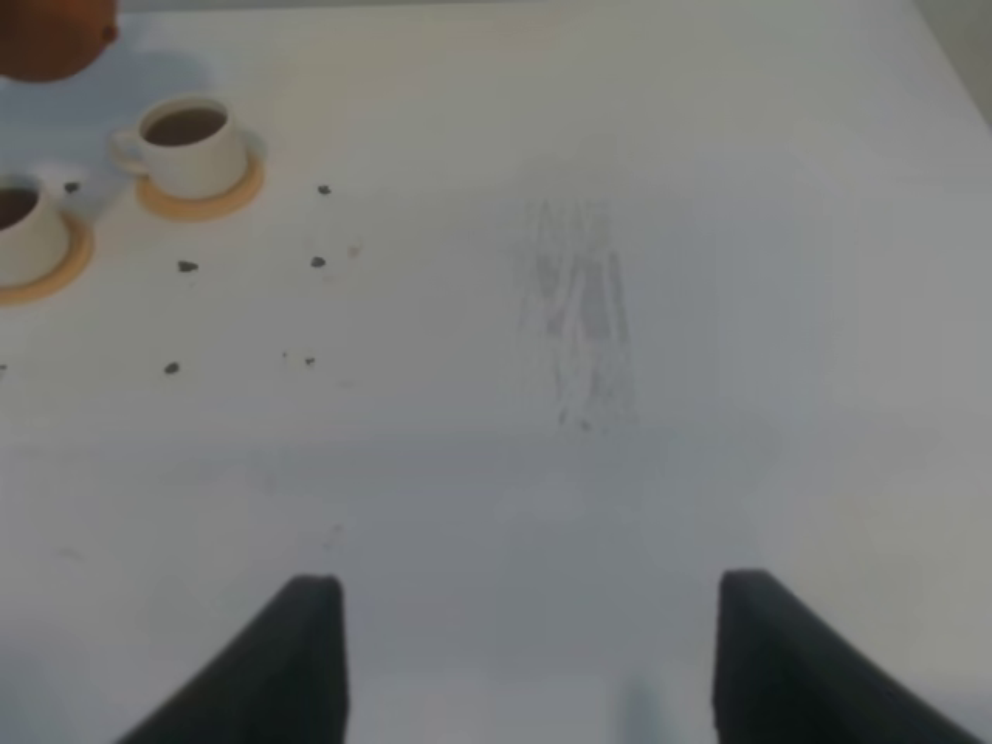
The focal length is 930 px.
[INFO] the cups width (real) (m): 0.065
